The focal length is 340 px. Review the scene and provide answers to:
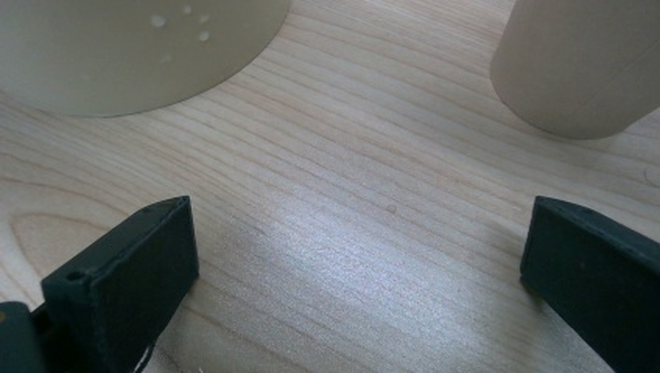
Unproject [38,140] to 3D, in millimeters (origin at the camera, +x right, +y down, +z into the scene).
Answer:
(-101, -16, 117)

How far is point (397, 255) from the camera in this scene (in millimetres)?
99

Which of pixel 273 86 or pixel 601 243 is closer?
pixel 601 243

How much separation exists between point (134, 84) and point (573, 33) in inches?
5.08

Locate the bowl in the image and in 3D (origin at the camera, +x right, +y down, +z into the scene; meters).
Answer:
(131, 47), at (-0.057, -0.040, 0.097)

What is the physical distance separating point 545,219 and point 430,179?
0.128 ft

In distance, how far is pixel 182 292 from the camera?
77mm

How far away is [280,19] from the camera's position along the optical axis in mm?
140

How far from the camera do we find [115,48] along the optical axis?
9.5 centimetres

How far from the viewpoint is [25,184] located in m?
0.110

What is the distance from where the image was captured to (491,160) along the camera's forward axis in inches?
4.43

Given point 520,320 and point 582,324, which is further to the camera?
point 520,320

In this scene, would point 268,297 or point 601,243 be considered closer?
point 601,243

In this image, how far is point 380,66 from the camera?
0.132 meters

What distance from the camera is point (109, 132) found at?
4.66 inches

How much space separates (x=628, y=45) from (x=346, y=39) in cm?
9.1

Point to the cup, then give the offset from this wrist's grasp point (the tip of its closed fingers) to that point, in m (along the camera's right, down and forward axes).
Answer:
[584, 62], offset (0.061, -0.040, -0.021)

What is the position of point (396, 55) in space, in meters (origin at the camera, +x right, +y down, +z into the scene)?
(0.027, -0.052, 0.135)

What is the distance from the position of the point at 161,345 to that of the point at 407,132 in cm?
9.8
